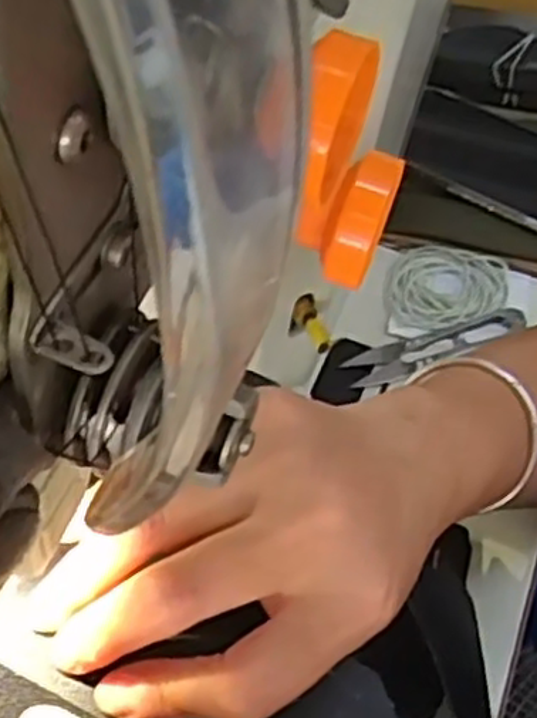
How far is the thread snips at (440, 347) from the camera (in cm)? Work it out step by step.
Endpoints: (352, 385), (525, 319)
Physical size: about 11.3 cm
Apparent size = sqrt((525 - 352)^2 + (385 - 319)^2) = 185 px
Focal length: about 920 px
Distance from the camera = focal length * physical size / apparent size = 920 * 11.3 / 185 = 56.2 cm
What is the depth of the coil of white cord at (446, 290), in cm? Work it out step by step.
Endpoints: (383, 305), (509, 269)
Physical size: about 8.3 cm
Apparent size = sqrt((509 - 383)^2 + (305 - 269)^2) = 131 px
Distance from the camera = focal length * physical size / apparent size = 920 * 8.3 / 131 = 58.3 cm
